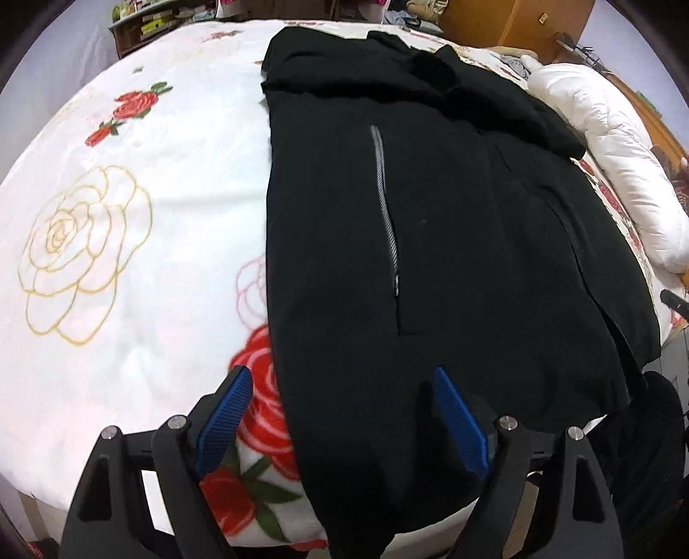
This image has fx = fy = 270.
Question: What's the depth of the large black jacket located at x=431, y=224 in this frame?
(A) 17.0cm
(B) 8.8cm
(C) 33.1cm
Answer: A

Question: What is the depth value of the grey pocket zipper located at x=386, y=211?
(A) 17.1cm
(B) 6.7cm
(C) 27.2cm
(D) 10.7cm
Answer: A

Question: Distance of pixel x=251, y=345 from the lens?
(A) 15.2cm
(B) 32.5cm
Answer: A

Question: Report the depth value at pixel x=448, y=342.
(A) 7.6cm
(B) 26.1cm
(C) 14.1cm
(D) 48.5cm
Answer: C

